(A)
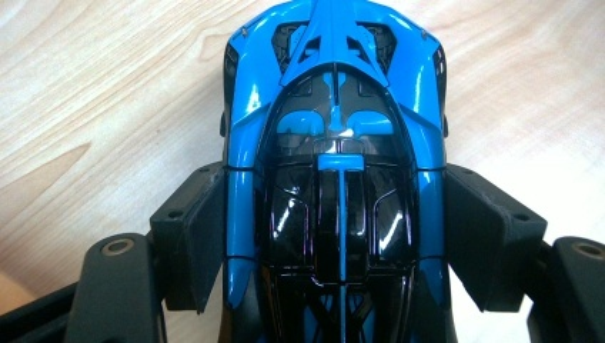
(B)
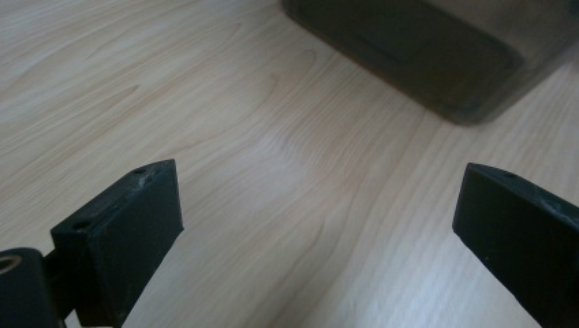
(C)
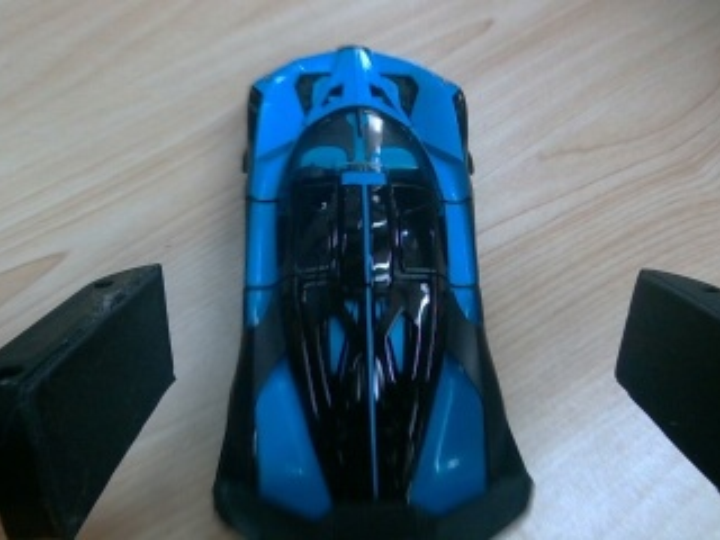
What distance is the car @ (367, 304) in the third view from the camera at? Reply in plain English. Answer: The distance from the camera to the car @ (367, 304) in the third view comes out to 11.9 centimetres.
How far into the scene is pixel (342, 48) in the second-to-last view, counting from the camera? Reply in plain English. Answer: The depth at pixel (342, 48) in the second-to-last view is 23.8 centimetres.
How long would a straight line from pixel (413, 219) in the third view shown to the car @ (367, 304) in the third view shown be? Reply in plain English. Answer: A straight line from pixel (413, 219) in the third view shown to the car @ (367, 304) in the third view shown would be 2.7 centimetres long.
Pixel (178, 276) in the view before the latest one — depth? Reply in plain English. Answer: Relative to the camera, pixel (178, 276) in the view before the latest one sits at a depth of 14.0 centimetres.
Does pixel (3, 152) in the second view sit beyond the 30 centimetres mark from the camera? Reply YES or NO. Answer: NO.
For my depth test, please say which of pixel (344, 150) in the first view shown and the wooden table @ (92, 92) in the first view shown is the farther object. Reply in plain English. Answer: Of pixel (344, 150) in the first view shown and the wooden table @ (92, 92) in the first view shown, the more remote from the camera is the wooden table @ (92, 92) in the first view shown.
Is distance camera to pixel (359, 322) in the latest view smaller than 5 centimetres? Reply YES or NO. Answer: NO.
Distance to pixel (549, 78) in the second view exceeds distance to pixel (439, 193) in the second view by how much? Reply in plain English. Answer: From the camera, pixel (549, 78) in the second view is more distant than pixel (439, 193) in the second view by 6.5 centimetres.
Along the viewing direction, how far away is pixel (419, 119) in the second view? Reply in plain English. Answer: The camera sees pixel (419, 119) in the second view at a depth of 20.6 centimetres.
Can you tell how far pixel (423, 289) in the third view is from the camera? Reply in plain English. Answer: Measured from the camera, pixel (423, 289) in the third view is 12.3 centimetres away.
